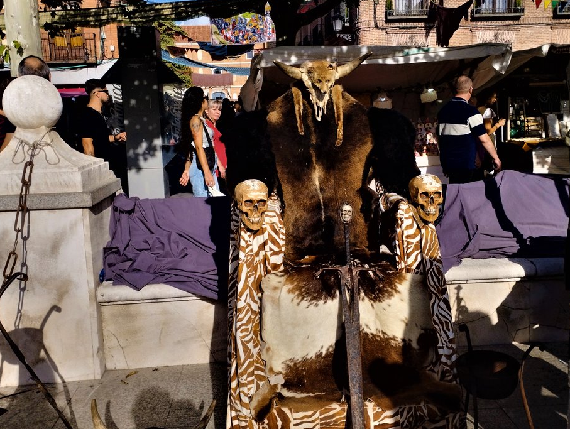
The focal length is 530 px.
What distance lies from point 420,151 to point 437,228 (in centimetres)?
613

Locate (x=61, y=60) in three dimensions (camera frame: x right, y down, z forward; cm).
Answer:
(-992, -685, 2349)

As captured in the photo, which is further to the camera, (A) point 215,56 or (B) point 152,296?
(A) point 215,56

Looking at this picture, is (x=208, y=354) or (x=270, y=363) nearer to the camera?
(x=270, y=363)

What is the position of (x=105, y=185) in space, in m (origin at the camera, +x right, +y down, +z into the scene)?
(-1.27, -0.21, 3.80)

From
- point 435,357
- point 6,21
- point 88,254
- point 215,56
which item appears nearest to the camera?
point 435,357

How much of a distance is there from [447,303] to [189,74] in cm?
2943

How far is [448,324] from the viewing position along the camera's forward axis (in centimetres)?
280

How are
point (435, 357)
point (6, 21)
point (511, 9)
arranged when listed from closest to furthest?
point (435, 357), point (6, 21), point (511, 9)

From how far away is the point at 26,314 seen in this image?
11.5 ft

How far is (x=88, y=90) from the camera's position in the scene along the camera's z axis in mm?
6020

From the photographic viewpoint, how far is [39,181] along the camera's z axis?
3.43 m

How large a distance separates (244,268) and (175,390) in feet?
3.60

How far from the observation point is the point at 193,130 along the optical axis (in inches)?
225

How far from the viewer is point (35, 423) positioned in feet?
10.4

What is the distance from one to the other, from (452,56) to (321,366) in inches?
209

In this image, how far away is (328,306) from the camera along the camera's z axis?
2812mm

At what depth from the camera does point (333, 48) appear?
20.4 ft

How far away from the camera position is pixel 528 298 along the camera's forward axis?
3843 millimetres

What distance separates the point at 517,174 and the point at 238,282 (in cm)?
276

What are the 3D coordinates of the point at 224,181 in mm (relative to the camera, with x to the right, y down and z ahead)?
(-757, -417, 6609)

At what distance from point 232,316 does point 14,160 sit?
1792mm

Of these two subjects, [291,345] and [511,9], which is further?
[511,9]
